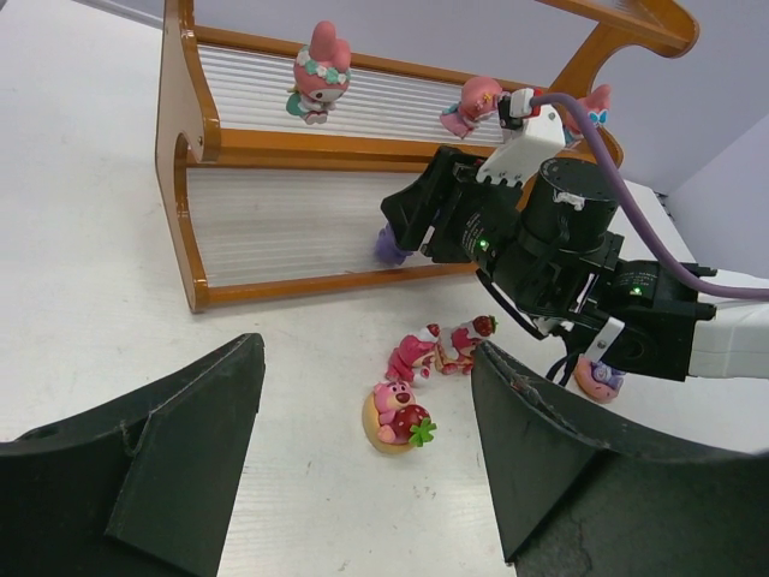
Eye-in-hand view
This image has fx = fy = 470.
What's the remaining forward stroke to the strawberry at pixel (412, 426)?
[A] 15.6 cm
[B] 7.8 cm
[B]

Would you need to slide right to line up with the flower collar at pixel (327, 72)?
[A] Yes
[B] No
[B]

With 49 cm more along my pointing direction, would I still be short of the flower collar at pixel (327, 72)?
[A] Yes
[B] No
[B]

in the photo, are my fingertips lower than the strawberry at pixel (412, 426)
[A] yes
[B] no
[B]

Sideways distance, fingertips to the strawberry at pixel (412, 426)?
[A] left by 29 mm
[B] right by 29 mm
[B]

